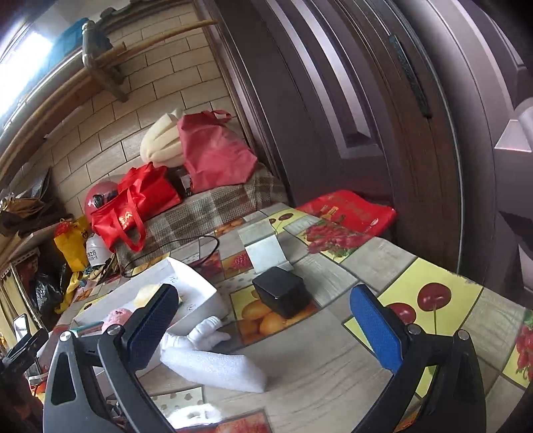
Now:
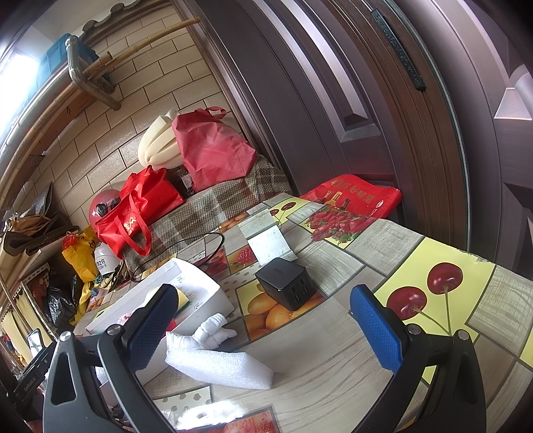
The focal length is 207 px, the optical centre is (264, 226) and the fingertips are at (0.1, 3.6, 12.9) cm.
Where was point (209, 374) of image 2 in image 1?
[204, 375]
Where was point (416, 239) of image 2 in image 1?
[409, 259]
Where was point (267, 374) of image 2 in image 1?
[261, 377]
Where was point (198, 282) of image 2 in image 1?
[192, 284]
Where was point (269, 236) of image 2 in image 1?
[267, 245]
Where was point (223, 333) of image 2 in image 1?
[217, 336]
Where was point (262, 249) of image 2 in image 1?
[259, 256]
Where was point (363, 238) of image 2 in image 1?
[358, 255]
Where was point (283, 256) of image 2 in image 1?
[279, 265]
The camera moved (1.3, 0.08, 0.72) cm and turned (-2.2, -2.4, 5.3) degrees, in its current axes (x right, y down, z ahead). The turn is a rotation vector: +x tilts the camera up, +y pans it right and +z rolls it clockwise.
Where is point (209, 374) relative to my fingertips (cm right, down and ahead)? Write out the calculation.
Same point in image 1: (204, 375)
Lens distortion: too large to triangulate
Estimated depth ≈ 12.8 cm
Right of the camera ≈ -4.4 cm
Down from the camera ≈ 11.7 cm
Offset = (right, down, depth) - fingertips = (-4.4, 11.7, 12.8) - (0.1, 3.6, 12.9) = (-4.5, 8.1, -0.1) cm
Between the fingers? no
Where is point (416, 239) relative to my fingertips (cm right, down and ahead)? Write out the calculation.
Same point in image 1: (409, 259)
Lens distortion: too large to triangulate
Estimated depth ≈ 19.1 cm
Right of the camera ≈ 17.6 cm
Down from the camera ≈ 1.5 cm
Offset = (right, down, depth) - fingertips = (17.6, 1.5, 19.1) - (0.1, 3.6, 12.9) = (17.5, -2.1, 6.2) cm
Between the fingers? no
